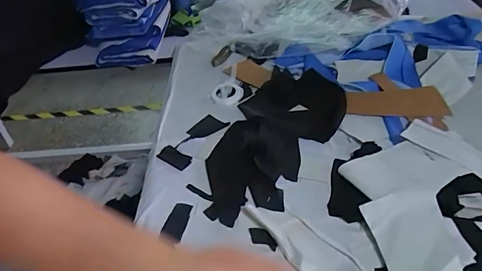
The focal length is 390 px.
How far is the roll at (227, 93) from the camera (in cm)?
75.0
